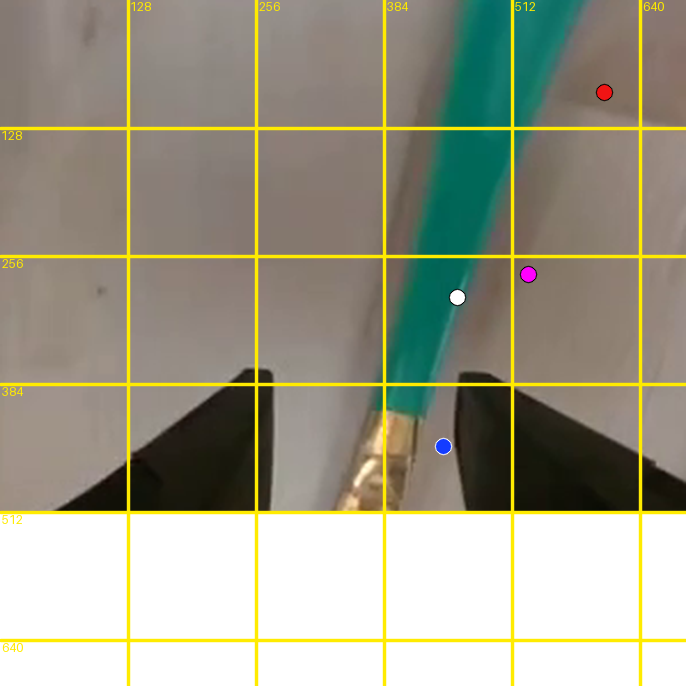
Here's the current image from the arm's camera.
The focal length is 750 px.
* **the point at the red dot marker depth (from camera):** 124 mm
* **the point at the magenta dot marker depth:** 131 mm
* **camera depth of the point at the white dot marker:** 131 mm
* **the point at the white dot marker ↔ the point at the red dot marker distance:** 40 mm
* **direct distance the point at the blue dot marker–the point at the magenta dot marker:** 36 mm
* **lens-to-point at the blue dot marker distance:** 139 mm
